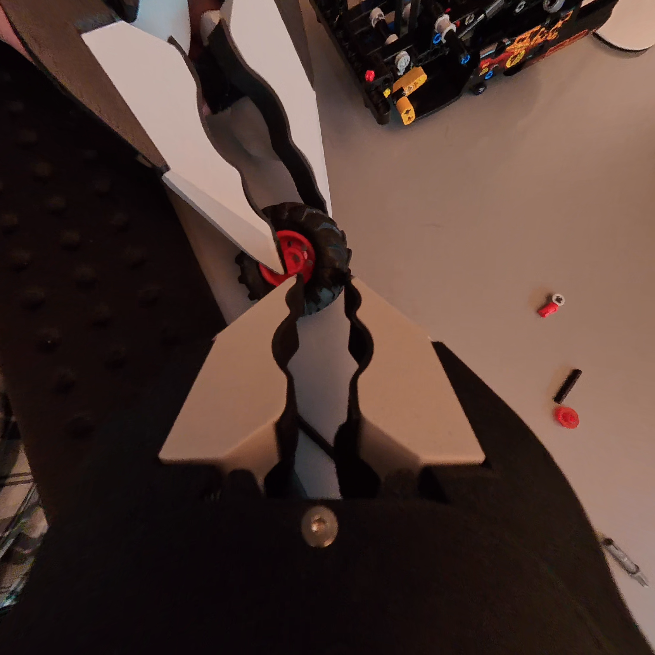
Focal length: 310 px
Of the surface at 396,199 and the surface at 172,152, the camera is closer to the surface at 172,152.
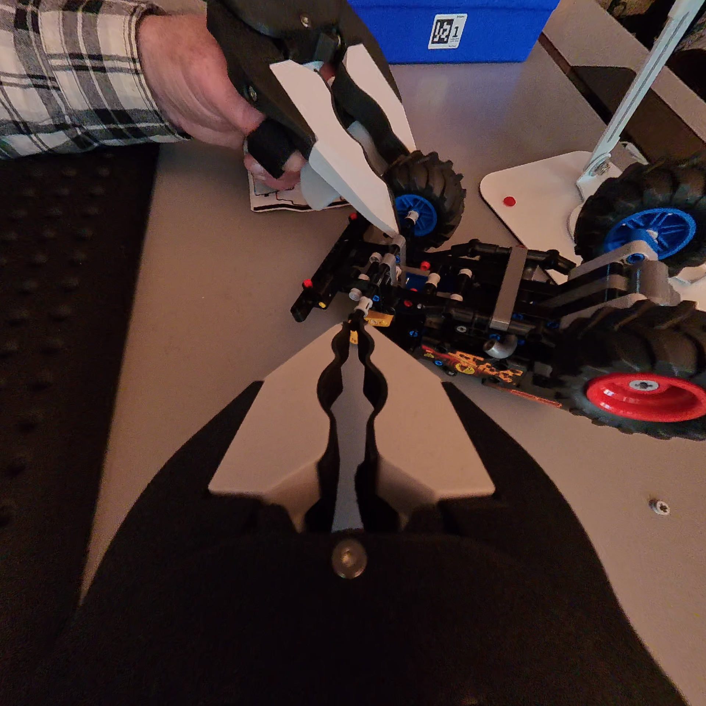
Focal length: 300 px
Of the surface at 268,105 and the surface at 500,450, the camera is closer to the surface at 500,450.
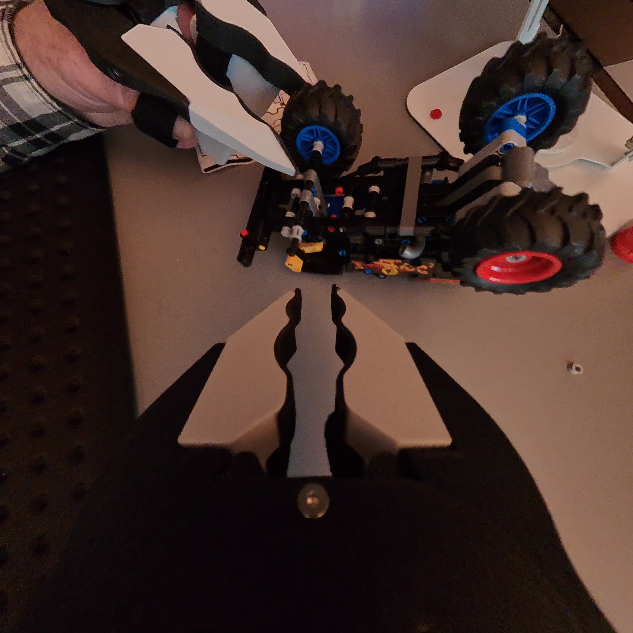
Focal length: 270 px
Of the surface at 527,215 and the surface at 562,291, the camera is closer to the surface at 527,215.
